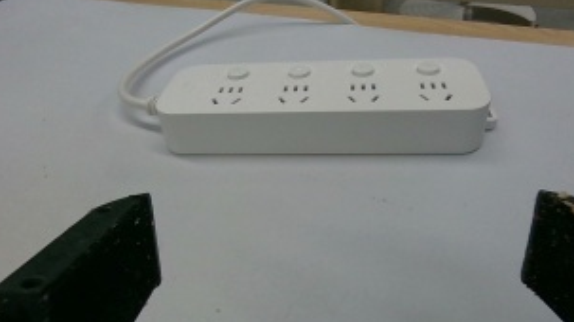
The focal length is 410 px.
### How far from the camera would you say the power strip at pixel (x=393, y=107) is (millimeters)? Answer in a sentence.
Measured from the camera, the power strip at pixel (x=393, y=107) is 236 millimeters away.

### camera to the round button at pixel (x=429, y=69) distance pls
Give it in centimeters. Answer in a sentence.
Relative to the camera, the round button at pixel (x=429, y=69) sits at a depth of 26.3 centimeters.

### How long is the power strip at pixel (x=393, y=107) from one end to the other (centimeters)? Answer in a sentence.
In real life, the power strip at pixel (x=393, y=107) is about 19.9 centimeters long.

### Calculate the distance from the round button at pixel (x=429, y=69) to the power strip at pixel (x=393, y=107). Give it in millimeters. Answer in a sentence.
As the crow flies, the round button at pixel (x=429, y=69) to the power strip at pixel (x=393, y=107) is 50 millimeters.

